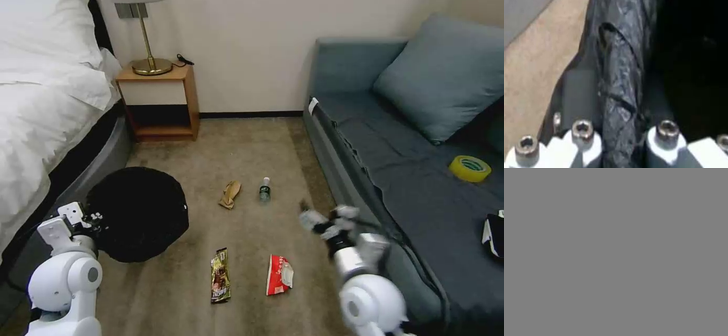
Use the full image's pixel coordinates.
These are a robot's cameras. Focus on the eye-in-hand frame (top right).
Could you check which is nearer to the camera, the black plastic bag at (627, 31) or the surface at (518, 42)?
The black plastic bag at (627, 31).
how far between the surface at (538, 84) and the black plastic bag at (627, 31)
54.1 cm.
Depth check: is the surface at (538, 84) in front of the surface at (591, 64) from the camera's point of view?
No.
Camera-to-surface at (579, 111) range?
10.6 cm.
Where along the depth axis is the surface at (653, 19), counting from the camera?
13.3 cm.
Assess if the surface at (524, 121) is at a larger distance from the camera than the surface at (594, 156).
Yes.
